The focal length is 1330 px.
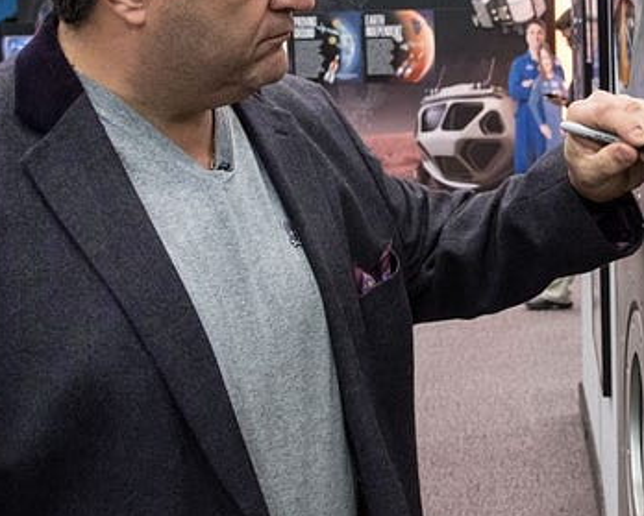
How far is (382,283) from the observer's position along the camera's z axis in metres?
1.50

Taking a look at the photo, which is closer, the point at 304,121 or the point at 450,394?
the point at 304,121

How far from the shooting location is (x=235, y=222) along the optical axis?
1364 mm

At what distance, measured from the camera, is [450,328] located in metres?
6.80

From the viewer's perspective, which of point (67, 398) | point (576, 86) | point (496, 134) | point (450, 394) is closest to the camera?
point (67, 398)

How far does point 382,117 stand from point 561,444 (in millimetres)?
4408

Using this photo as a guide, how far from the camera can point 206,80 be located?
129cm

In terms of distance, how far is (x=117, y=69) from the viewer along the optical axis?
1.32 meters

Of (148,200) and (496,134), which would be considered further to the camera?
(496,134)

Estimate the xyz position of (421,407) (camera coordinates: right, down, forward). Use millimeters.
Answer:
(389, 589, 5325)

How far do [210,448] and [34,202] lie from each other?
0.28 meters

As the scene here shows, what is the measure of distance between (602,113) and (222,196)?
390 mm

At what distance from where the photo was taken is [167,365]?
4.04ft

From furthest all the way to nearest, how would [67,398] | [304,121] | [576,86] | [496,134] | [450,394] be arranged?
[496,134] → [450,394] → [576,86] → [304,121] → [67,398]

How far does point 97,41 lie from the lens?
51.9 inches

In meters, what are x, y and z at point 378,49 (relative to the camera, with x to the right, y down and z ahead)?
(0.37, -1.36, 8.66)

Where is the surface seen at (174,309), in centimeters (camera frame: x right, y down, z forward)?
(-14, 5, 124)

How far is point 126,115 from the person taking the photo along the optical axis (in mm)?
1335

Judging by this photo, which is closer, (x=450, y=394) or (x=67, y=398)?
(x=67, y=398)

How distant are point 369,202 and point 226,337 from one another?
340 mm

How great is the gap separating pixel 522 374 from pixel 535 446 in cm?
101

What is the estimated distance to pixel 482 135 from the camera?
8.65 metres

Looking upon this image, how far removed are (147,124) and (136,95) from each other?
4 cm
